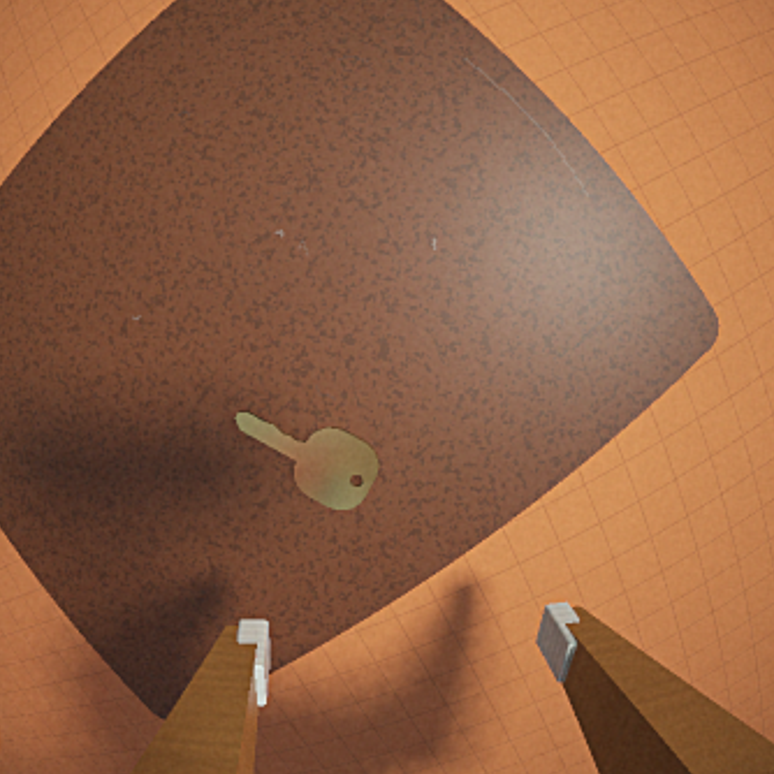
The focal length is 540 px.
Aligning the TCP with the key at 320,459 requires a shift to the left.
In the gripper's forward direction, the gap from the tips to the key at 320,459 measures 6 cm.
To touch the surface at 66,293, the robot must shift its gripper 11 cm left, 7 cm up and 9 cm forward.
